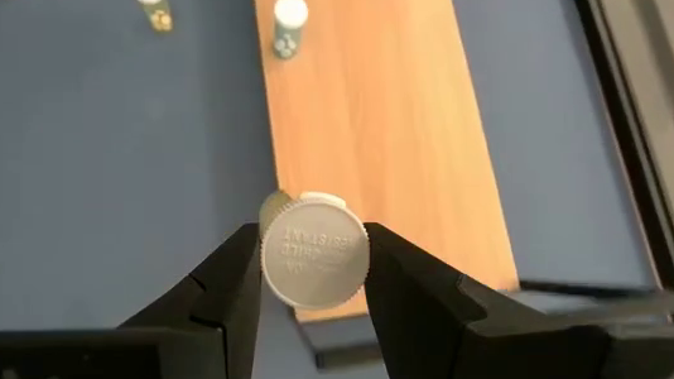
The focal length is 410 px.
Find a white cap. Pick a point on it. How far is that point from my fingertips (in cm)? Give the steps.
Where the fingertips would meet: pixel (322, 246), depth ≈ 10.9 cm
White cap: pixel (289, 6), depth ≈ 32.5 cm
Forward = object depth − fingertip depth = 32.5 − 10.9 = 21.6 cm
Right of the fingertips ≈ -0.5 cm
Down from the fingertips ≈ -15.2 cm
Total distance = √(forward² + right² + down²) = √(21.6² + (-0.5)² + (-15.2)²) = 26.4 cm
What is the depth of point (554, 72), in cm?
44.9
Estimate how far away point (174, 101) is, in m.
0.413
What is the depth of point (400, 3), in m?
0.404
